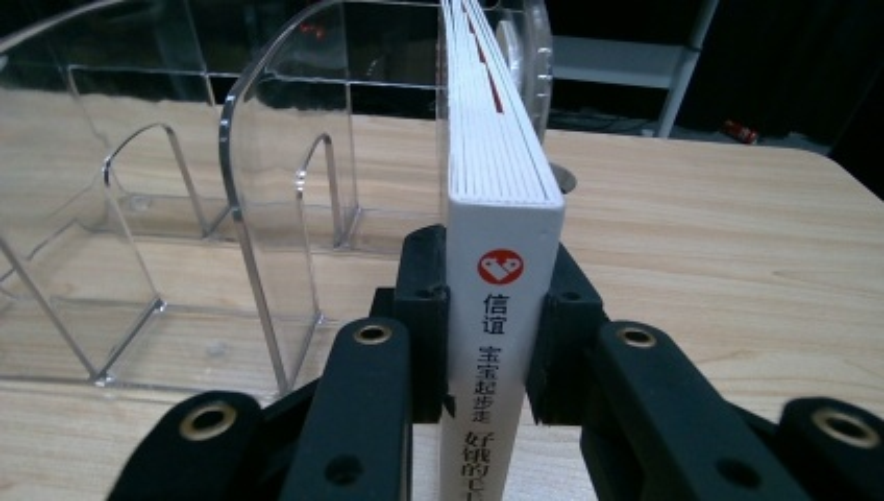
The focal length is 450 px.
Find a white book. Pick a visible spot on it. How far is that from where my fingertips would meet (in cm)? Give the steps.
Where the fingertips would meet: pixel (477, 276), depth ≈ 11.2 cm
White book: pixel (505, 195), depth ≈ 6.9 cm
Forward = object depth − fingertip depth = 6.9 − 11.2 = -4.3 cm
Right of the fingertips ≈ 0.1 cm
Down from the fingertips ≈ -1.5 cm
Straight-line distance = √(forward² + right² + down²) = √((-4.3)² + 0.1² + (-1.5)²) = 4.6 cm
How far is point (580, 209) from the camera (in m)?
0.306
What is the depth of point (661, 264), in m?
0.266
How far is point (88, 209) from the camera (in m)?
0.173
